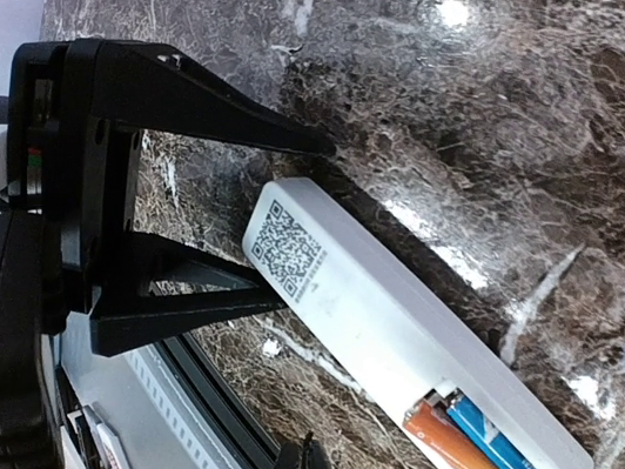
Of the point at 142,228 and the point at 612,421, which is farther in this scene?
the point at 142,228

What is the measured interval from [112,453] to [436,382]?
0.533m

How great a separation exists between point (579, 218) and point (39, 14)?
0.651 m

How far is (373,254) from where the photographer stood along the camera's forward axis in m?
0.125

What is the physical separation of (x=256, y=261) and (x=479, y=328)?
0.273 feet

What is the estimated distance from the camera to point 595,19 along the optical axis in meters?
0.078

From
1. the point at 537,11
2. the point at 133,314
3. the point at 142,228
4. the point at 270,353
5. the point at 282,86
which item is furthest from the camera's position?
the point at 142,228

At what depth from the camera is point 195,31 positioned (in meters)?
0.186

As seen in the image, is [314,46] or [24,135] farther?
[314,46]

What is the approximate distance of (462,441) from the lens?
0.344 feet

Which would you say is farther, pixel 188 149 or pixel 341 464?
pixel 188 149

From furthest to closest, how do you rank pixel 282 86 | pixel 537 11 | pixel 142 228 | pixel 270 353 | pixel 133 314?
pixel 142 228 > pixel 270 353 > pixel 282 86 > pixel 133 314 > pixel 537 11

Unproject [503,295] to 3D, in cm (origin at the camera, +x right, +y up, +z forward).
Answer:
(5.8, -1.8, 11.1)

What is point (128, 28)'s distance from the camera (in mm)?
235

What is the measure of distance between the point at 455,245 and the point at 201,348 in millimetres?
178

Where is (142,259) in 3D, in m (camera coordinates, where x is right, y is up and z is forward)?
(-0.067, -0.009, 0.150)

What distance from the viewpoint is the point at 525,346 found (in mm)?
108

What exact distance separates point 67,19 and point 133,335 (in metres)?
0.381

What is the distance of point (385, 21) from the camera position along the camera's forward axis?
0.119m

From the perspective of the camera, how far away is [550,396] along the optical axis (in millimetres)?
104

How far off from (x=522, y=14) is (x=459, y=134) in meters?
0.041

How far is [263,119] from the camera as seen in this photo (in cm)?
11.6

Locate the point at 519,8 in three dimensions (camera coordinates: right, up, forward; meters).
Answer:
(0.058, 0.063, 0.091)
